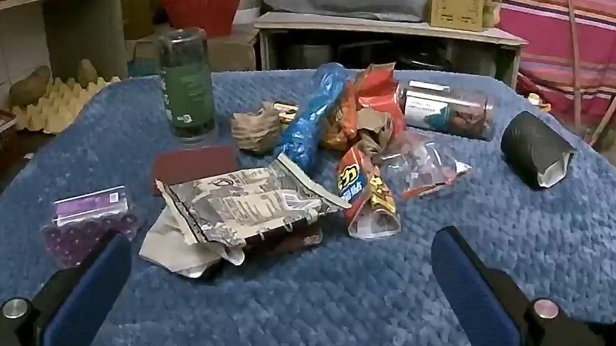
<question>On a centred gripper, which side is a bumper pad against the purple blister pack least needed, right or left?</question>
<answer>right</answer>
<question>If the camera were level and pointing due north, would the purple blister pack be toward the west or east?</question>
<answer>west</answer>
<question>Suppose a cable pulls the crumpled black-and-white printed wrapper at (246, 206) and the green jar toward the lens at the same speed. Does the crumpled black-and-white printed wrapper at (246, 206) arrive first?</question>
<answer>yes</answer>
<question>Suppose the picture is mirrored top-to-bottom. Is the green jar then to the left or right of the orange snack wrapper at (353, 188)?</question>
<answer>left</answer>
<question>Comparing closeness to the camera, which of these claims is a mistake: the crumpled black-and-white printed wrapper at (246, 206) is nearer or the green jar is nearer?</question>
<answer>the green jar is nearer</answer>
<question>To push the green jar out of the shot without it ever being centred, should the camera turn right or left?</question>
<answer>right</answer>
